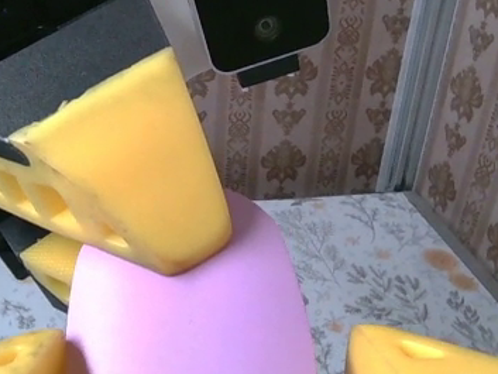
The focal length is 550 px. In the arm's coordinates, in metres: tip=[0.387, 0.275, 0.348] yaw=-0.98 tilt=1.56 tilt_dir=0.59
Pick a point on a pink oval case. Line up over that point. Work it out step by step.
Pink oval case: pixel (191, 366)
Spot straight below the gripper: (210, 353)
Gap right in the picture ≈ -0.003 m
Gap up in the picture ≈ -0.012 m
Picture right, in the arm's axes = (cos(yaw), sin(yaw)) = (cos(-0.98), sin(-0.98)) = (0.557, -0.830)
Picture up, in the arm's axes = (-sin(yaw), cos(yaw)) = (0.830, 0.557)
Move = gap right * picture right + gap up * picture up = -0.003 * (0.557, -0.830) + (-0.012) * (0.830, 0.557) = (-0.012, -0.004) m
New position = tip + move = (0.387, 0.275) + (-0.012, -0.004) = (0.375, 0.271) m
Length of the move = sqrt((-0.012)^2 + (-0.004)^2) = 0.013 m
Lined up before moving (within 0.02 m)? 0.013 < 0.02, so yes
